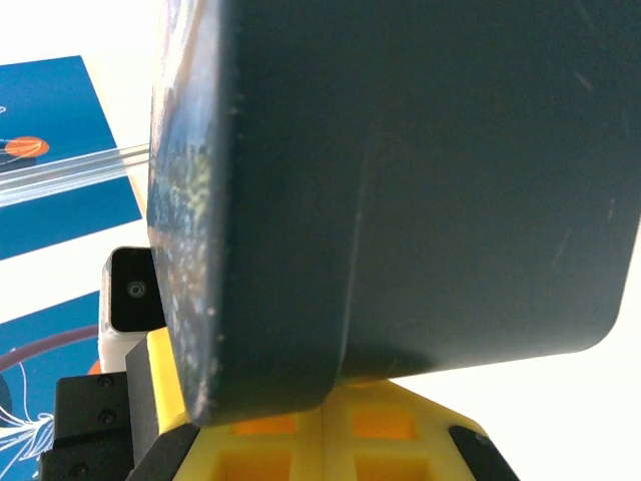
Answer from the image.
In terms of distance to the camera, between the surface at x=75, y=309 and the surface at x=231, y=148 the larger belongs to the surface at x=75, y=309.
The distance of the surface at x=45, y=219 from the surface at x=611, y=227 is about 85.1 cm.
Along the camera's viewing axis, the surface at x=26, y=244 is 69.3 cm out.
